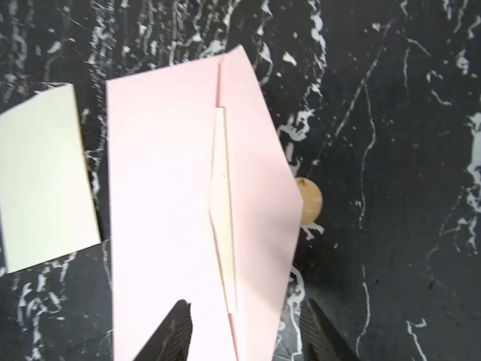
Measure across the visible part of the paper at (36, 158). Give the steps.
Real size ≈ 14.6 cm
Edge pixels: (26, 101), (54, 258)
Size in pixels = √((54 − 26)² + (258 − 101)²) = 159 px
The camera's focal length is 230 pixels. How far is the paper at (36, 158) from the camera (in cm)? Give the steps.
Distance from the camera = focal length × real size ÷ size in pixels = 230 × 14.6 ÷ 159 = 21.1 cm
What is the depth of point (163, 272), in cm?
18.0
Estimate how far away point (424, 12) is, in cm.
14.9
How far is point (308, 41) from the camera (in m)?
0.17
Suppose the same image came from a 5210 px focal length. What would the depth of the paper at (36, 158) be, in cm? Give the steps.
Distance from the camera = focal length × real size ÷ size in pixels = 5210 × 14.6 ÷ 159 = 478.4 cm
